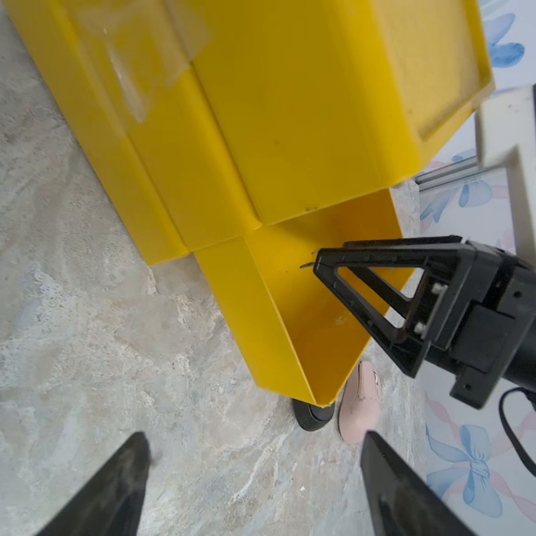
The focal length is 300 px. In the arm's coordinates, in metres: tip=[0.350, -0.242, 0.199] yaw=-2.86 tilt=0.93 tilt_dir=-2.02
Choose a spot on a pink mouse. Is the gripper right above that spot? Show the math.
Pink mouse: at (358, 408)
Where the gripper would land: (101, 375)
Offset right in the picture ≈ 0.327 m
Offset up in the picture ≈ -0.071 m
Picture right, in the arm's axes = (cos(yaw), sin(yaw)) = (cos(-2.86), sin(-2.86)) = (-0.961, -0.278)
Picture up, in the arm's axes = (-sin(yaw), cos(yaw)) = (0.278, -0.961)
Move = offset right × picture right + offset up × picture up = 0.327 × (-0.961, -0.278) + (-0.071) × (0.278, -0.961) = (-0.334, -0.023) m
New position = tip + move = (0.350, -0.242) + (-0.334, -0.023) = (0.016, -0.265) m
Distance to move = √((-0.334)² + (-0.023)²) = 0.335 m
Lined up (within 0.02 m)? 0.335 ≥ 0.02, so no
